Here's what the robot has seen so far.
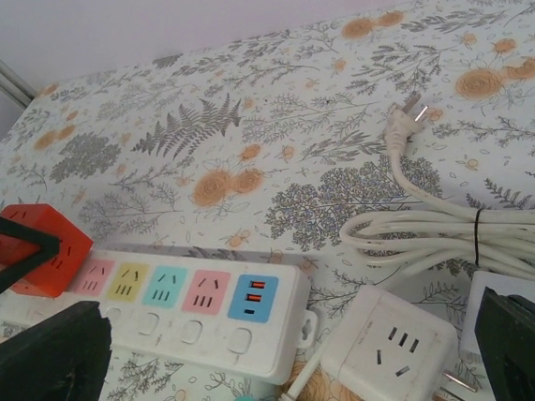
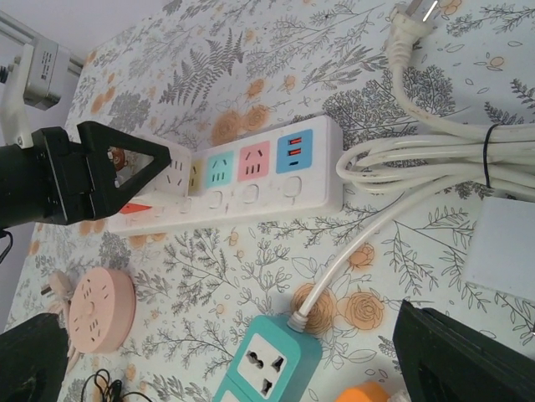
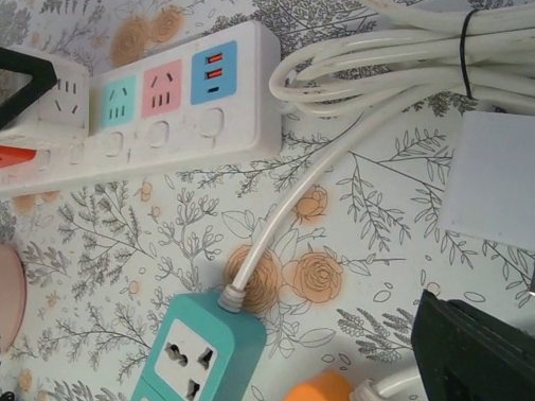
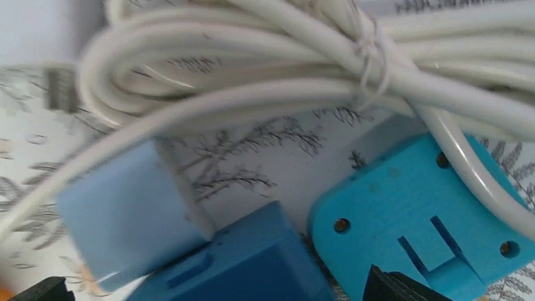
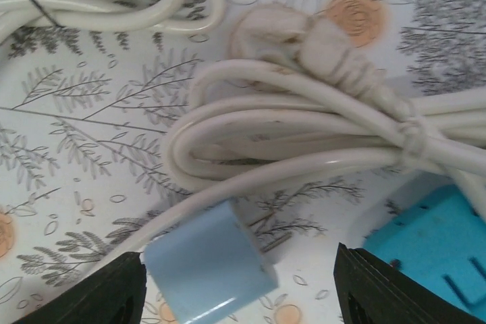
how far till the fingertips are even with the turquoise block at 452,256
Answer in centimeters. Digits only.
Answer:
2.0
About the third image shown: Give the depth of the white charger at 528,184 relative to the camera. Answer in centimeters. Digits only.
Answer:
16.9
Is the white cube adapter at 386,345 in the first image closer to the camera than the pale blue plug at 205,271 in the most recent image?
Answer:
no
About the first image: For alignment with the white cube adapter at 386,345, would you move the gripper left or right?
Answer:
right
